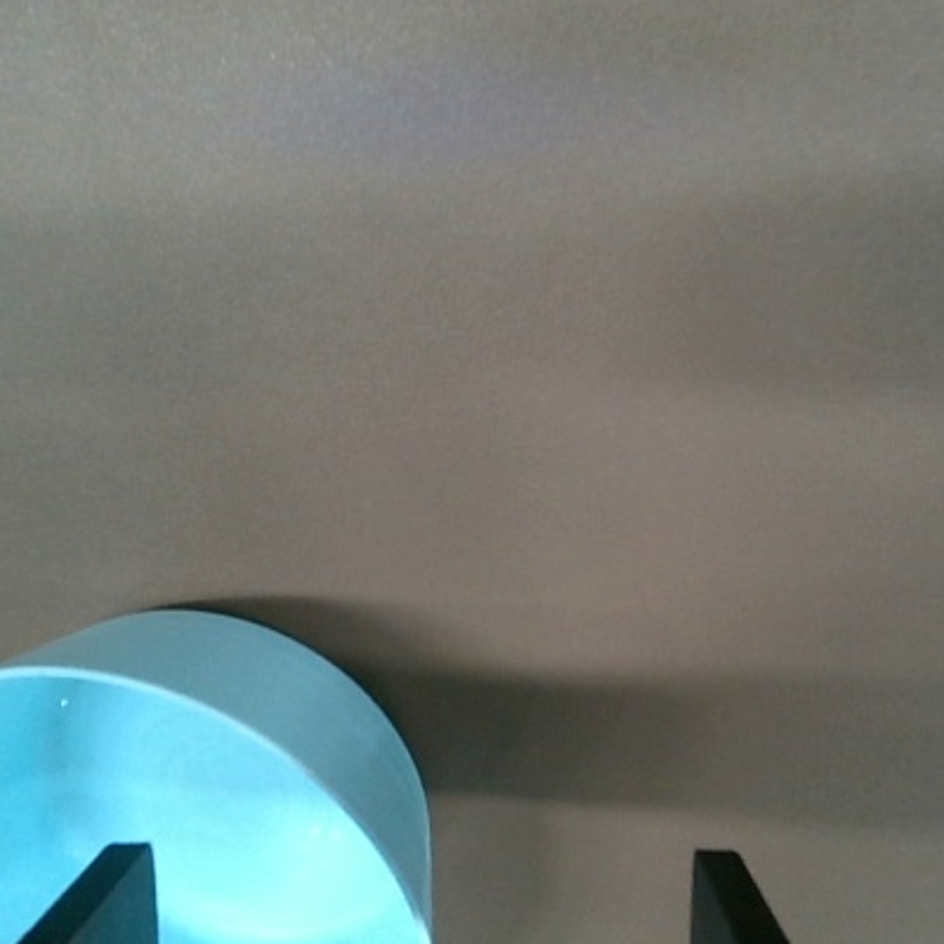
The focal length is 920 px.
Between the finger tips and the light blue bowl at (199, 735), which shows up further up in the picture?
The light blue bowl at (199, 735)

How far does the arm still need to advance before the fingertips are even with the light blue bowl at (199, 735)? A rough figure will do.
5 centimetres

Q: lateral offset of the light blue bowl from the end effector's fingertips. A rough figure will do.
Left: 6 centimetres

